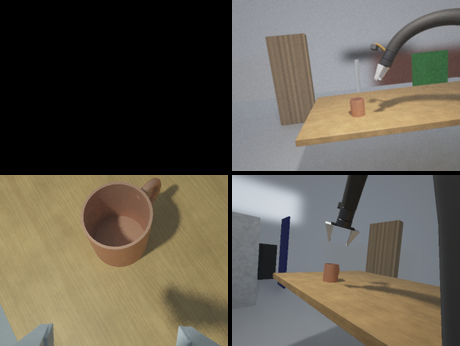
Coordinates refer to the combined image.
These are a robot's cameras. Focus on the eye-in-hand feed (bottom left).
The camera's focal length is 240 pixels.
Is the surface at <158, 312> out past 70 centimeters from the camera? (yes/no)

No

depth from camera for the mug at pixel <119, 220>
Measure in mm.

Approximately 345 millimeters

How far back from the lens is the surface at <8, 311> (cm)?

Approximately 33.0 centimeters

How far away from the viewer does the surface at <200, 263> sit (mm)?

Approximately 328 millimeters

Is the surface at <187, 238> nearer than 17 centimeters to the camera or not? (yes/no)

No

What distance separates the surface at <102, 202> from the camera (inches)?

Approximately 11.6 inches

